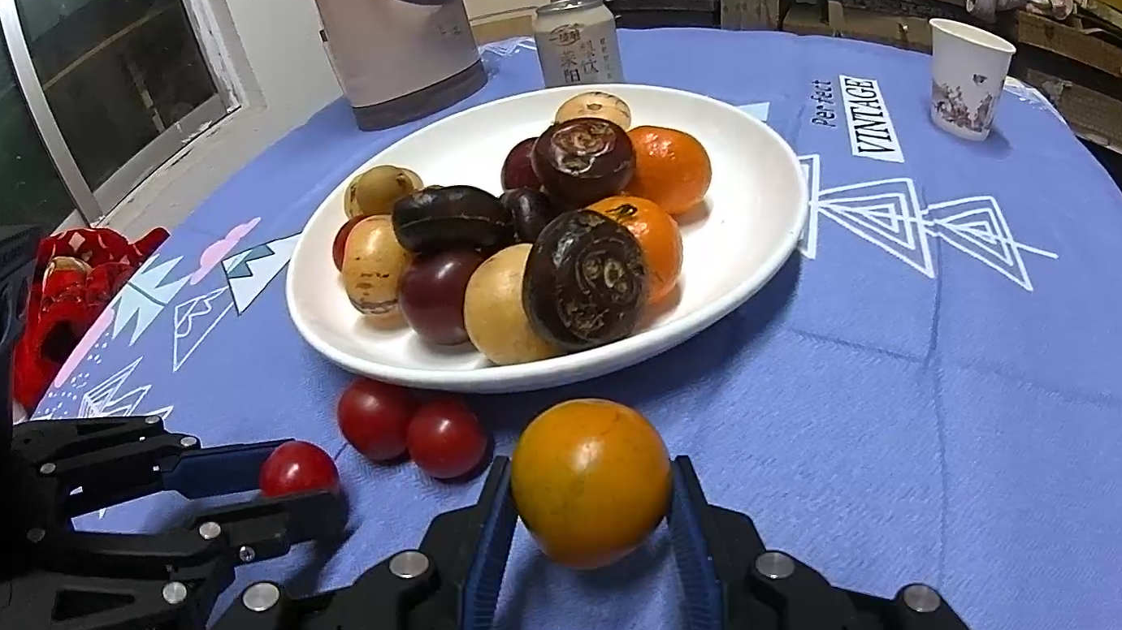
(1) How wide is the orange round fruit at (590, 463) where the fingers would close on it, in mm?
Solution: About 35 mm
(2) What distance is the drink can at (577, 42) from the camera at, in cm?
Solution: About 32.2 cm
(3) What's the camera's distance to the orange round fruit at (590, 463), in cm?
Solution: About 10.0 cm
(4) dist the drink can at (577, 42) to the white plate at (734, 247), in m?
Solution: About 0.228 m
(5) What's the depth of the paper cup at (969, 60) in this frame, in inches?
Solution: About 9.1 in
